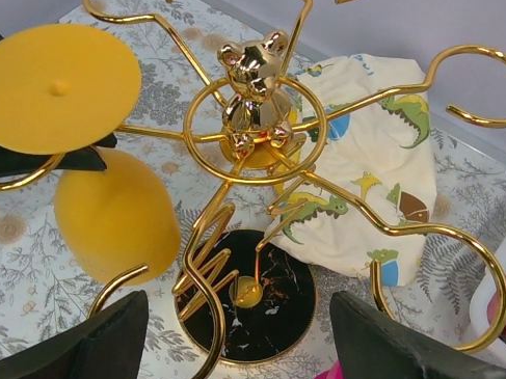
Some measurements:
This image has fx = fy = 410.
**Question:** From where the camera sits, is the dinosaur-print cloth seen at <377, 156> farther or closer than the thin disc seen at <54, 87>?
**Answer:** Farther

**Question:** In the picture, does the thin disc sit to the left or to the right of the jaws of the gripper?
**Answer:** Left

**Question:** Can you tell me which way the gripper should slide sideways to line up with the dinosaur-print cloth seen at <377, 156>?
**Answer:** Right

